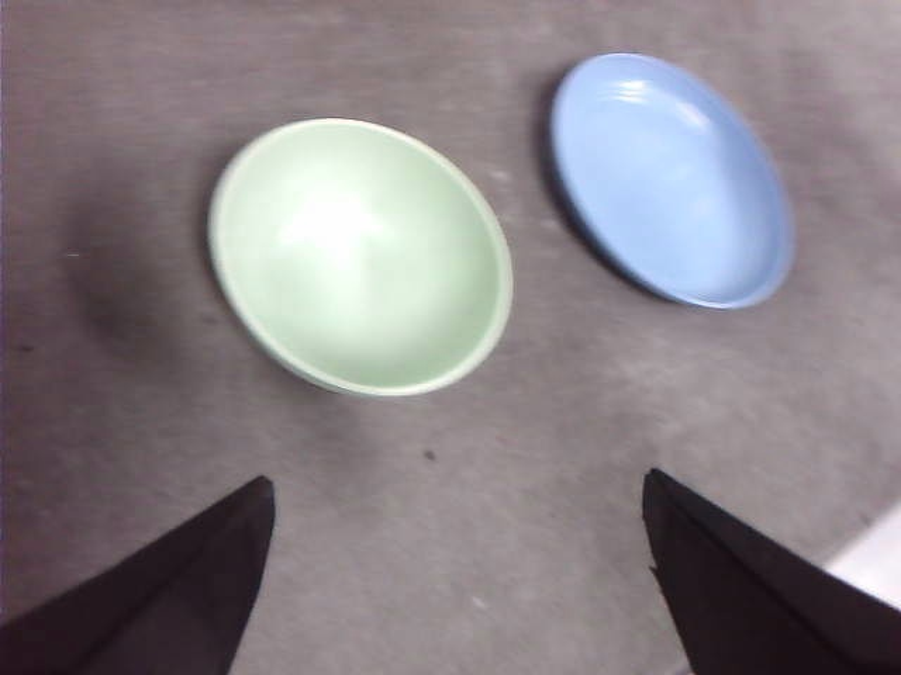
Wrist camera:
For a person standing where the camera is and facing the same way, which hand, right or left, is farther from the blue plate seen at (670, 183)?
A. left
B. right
A
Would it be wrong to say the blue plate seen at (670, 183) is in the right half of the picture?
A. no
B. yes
A
